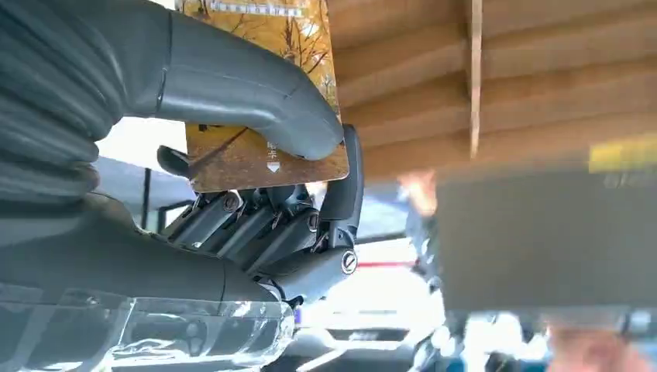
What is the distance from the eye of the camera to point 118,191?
2668 millimetres

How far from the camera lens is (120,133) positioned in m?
0.402
